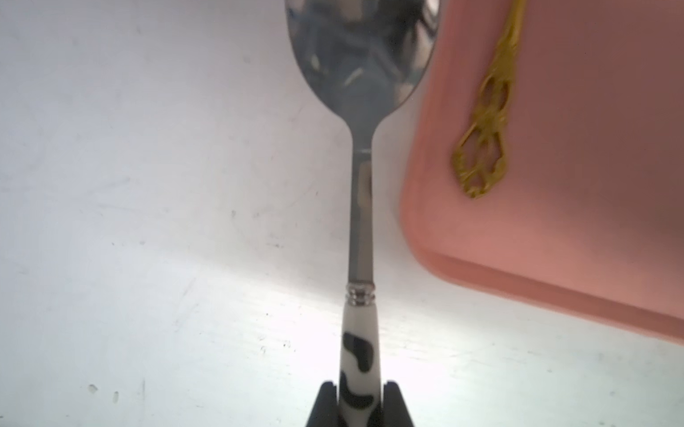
[INFO] the surface at column 503, row 399 distance from the surface at column 488, row 64: 0.157 m.
[INFO] closer: the surface at column 656, row 31 or the surface at column 25, row 223: The surface at column 656, row 31.
[INFO] the surface at column 590, row 380 depth (from camera): 0.147 m.
